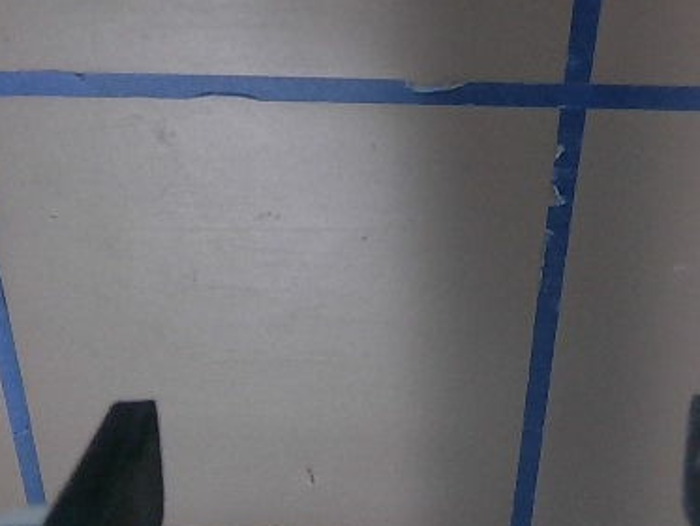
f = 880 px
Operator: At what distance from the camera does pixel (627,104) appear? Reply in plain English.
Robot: Roughly 33 cm.
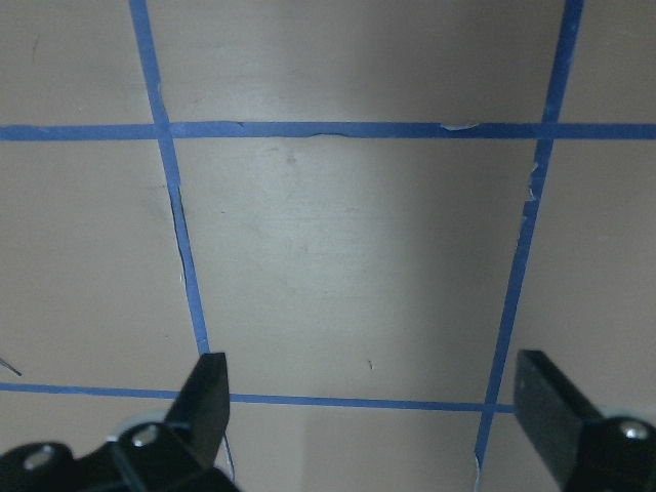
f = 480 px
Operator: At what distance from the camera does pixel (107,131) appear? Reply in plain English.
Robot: Roughly 31 cm.
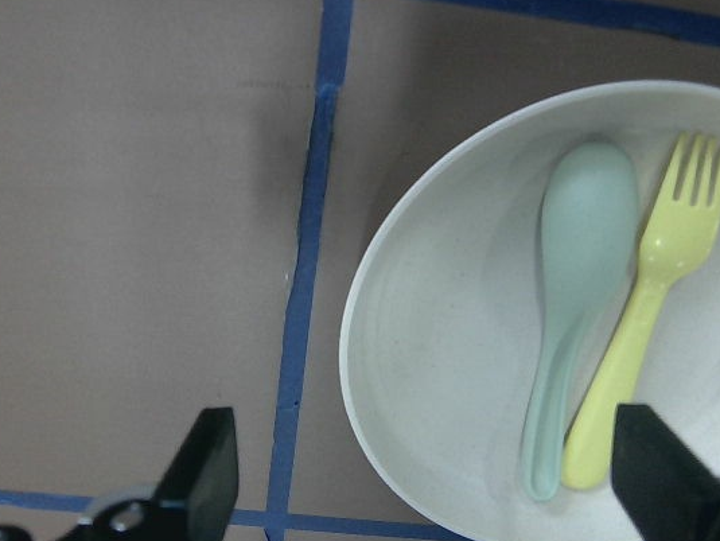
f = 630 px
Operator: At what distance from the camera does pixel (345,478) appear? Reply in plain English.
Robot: Roughly 29 cm.
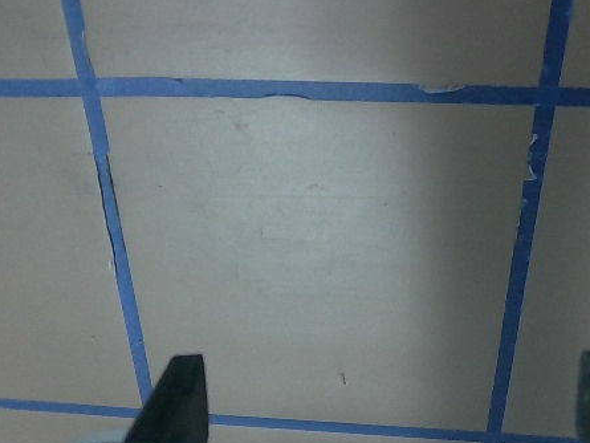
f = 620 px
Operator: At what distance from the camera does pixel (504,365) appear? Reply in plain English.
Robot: Roughly 38 cm.
